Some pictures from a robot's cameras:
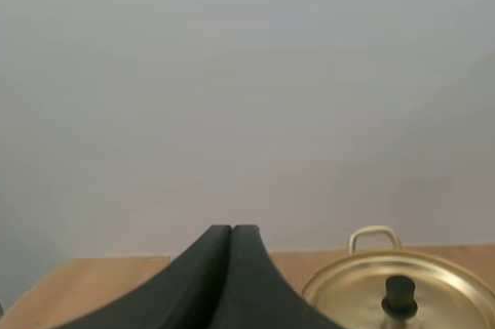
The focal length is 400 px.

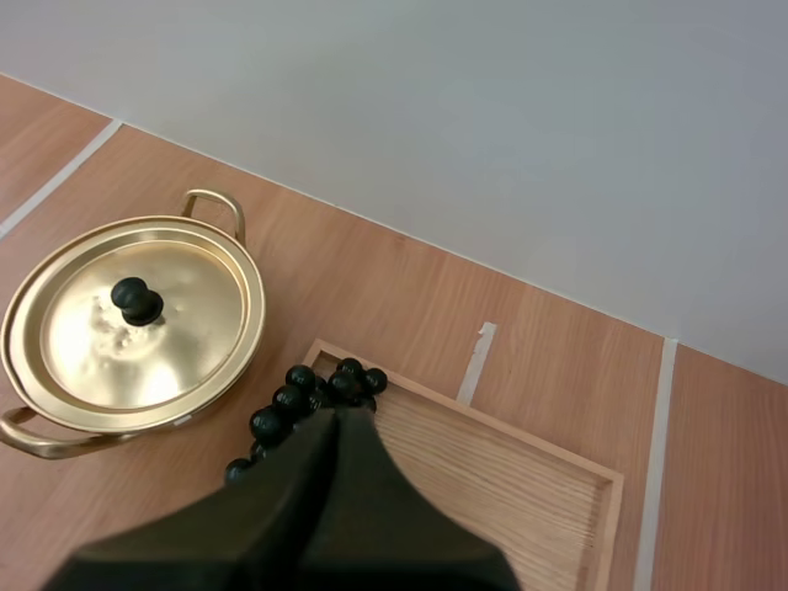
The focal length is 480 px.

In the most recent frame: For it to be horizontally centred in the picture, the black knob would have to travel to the right.
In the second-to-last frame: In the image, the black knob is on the right.
